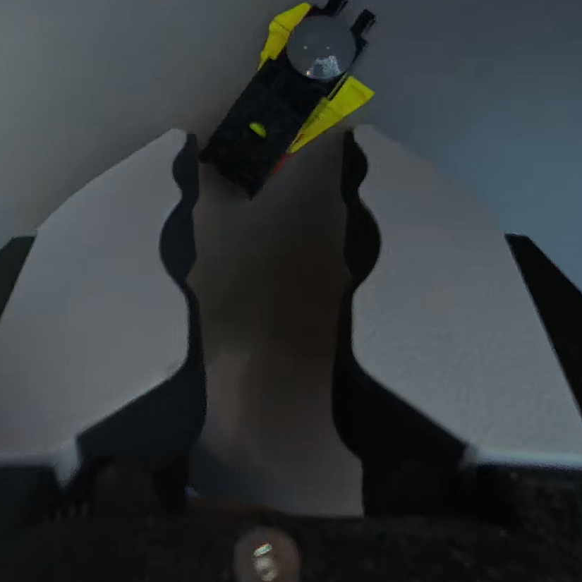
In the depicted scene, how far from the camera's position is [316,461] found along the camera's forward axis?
0.159 meters

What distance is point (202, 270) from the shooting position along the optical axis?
153 mm

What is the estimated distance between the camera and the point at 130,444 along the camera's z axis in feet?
0.236

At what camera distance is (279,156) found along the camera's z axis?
132 mm

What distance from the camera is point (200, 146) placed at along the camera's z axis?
0.147 m

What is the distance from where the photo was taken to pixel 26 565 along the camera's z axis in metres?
0.054

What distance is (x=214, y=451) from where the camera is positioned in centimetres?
16.2
